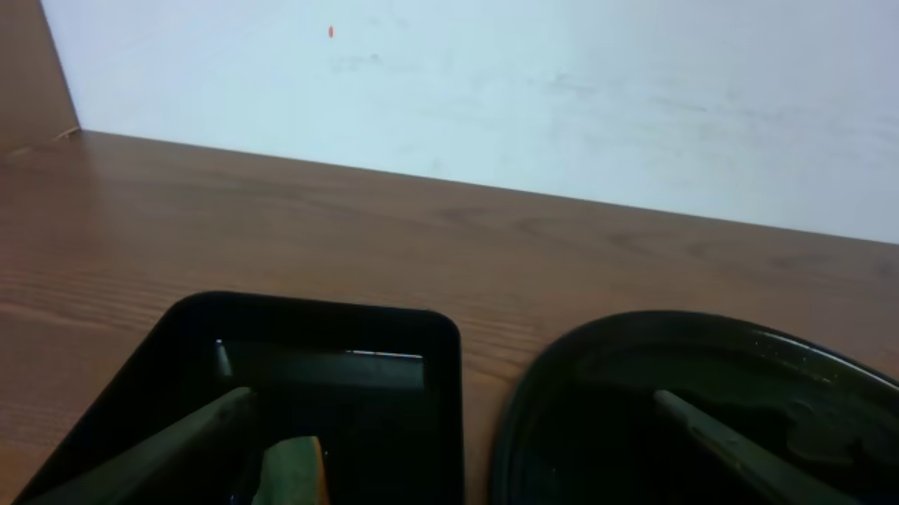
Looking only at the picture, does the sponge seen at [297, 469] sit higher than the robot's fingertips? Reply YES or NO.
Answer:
NO.
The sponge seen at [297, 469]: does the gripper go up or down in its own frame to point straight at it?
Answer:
It's down in the gripper's frame.
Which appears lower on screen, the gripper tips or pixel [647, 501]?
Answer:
In the camera image, pixel [647, 501] appears lower than the gripper tips.
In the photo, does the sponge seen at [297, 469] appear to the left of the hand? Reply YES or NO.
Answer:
YES
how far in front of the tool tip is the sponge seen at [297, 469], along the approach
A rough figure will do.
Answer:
The sponge seen at [297, 469]: 8 cm.
